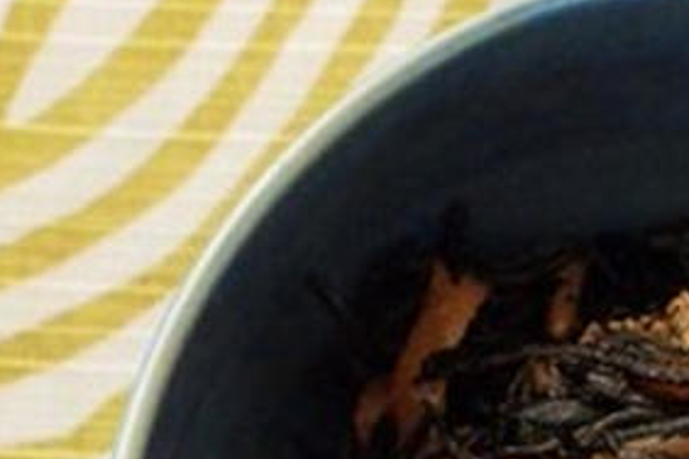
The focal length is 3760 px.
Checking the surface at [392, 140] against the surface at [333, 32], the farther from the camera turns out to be the surface at [333, 32].
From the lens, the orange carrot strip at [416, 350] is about 405mm away.
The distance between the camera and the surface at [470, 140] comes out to 393mm.
